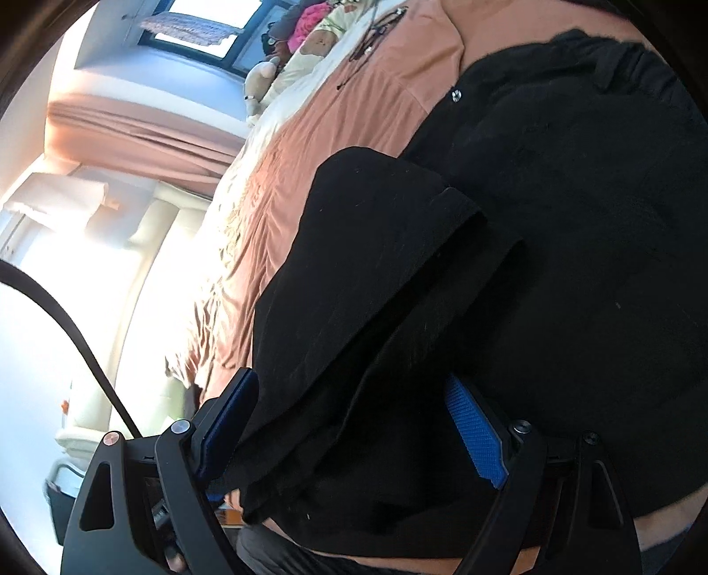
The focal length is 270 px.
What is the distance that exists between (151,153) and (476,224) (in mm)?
2005

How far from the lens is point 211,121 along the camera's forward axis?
1.291m

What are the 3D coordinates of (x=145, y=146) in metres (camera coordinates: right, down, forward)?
(-1.306, -0.977, 1.206)

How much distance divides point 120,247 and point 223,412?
5.779 feet

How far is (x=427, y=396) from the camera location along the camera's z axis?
11.2cm

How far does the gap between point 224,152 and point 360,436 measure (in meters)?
1.775

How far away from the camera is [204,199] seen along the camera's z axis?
1664 mm

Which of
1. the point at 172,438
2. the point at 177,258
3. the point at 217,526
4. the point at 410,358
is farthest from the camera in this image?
the point at 177,258

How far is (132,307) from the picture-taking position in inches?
43.38

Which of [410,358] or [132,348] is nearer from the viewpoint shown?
[410,358]

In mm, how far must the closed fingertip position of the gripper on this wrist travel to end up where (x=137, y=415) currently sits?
1315

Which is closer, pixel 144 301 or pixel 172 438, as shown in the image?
pixel 172 438

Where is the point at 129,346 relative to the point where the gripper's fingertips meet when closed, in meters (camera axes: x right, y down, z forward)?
(-1.053, 0.177, 0.878)

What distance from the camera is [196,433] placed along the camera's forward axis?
6.8 centimetres

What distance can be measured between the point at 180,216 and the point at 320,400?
190.6 cm

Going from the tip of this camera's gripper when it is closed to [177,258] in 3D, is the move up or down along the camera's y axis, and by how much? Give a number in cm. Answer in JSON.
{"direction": "up", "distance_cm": 28.5}

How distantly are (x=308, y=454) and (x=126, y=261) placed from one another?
167.4 centimetres

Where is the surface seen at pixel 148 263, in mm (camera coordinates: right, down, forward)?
(-1153, -212, 1268)

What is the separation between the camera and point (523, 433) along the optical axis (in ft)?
0.215

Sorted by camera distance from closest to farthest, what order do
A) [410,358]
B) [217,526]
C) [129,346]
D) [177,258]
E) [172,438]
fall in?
[217,526], [172,438], [410,358], [129,346], [177,258]

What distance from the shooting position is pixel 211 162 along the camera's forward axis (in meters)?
1.428

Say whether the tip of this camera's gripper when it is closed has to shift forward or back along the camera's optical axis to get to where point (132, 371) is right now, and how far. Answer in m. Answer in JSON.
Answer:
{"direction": "forward", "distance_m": 0.836}

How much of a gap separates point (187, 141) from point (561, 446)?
1.883m

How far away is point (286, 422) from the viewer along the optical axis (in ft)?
0.377

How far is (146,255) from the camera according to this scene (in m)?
1.279

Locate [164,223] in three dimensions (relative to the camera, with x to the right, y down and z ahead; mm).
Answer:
(-1203, -499, 1453)
